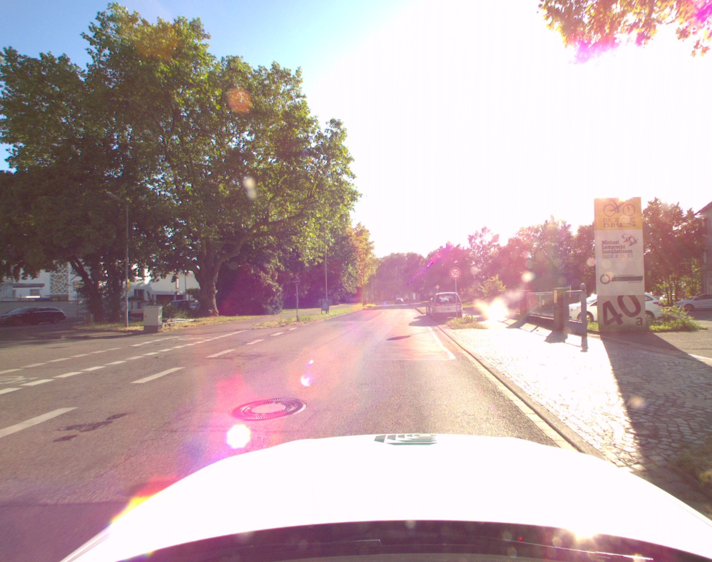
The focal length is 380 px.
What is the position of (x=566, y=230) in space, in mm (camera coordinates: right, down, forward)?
(26945, -6404, 45854)

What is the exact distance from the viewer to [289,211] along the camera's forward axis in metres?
28.4

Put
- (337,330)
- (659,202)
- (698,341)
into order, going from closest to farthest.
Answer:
1. (698,341)
2. (337,330)
3. (659,202)

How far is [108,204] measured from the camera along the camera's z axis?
21.8 meters

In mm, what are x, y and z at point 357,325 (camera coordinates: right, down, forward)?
(192, 2294, 19912)

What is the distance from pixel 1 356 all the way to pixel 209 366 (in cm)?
744

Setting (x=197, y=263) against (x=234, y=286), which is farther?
(x=234, y=286)

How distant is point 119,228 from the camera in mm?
21650

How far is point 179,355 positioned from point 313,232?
2164cm

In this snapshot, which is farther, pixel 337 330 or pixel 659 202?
pixel 659 202

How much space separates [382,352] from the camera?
999 centimetres

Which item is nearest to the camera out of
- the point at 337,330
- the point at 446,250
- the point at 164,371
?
the point at 164,371

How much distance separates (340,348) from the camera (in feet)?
36.2

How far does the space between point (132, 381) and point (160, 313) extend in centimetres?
1436

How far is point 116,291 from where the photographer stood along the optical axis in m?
26.3

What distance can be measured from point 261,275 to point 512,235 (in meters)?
35.2

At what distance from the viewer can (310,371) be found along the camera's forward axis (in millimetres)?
7740

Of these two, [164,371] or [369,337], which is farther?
[369,337]

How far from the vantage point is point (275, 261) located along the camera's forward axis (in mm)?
37542

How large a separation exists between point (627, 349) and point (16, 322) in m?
37.8

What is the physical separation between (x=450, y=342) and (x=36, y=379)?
390 inches

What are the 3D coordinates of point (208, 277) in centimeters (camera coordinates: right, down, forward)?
(-1092, -23, 3033)

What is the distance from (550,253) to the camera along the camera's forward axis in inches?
1780
